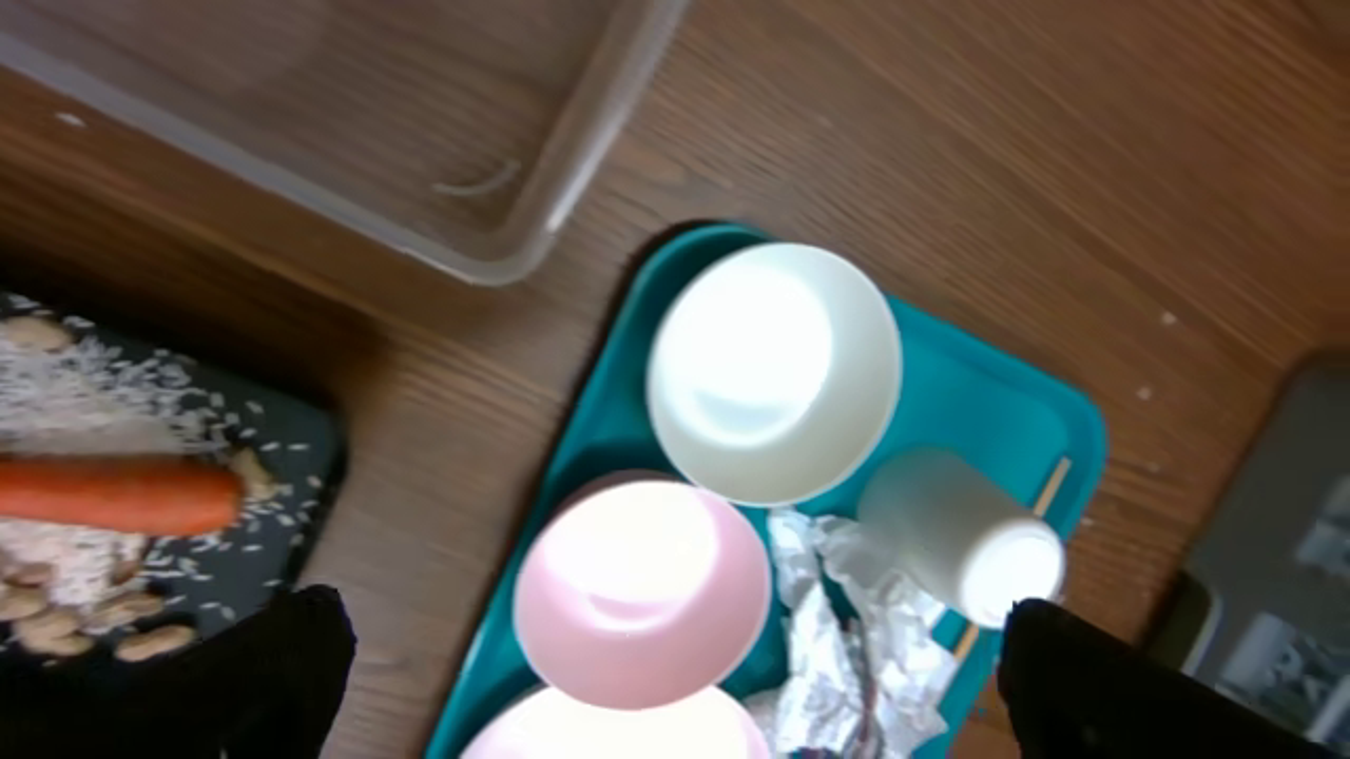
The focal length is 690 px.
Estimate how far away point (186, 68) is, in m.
0.267
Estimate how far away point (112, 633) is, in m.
0.307
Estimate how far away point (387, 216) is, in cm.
29.6
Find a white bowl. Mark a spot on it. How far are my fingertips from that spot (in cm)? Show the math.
Where the fingertips would meet: at (670, 624), depth ≈ 9.5 cm
White bowl: at (773, 376), depth ≈ 34.6 cm
Ahead = object depth − fingertip depth = 34.6 − 9.5 = 25.1 cm
Right of the fingertips ≈ 4.9 cm
Down from the fingertips ≈ -3.7 cm
Straight-line distance = √(ahead² + right² + down²) = √(25.1² + 4.9² + (-3.7)²) = 25.8 cm
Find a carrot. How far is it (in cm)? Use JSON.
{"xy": [117, 496], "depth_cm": 27.1}
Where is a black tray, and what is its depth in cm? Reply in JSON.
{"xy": [283, 435], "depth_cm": 30.4}
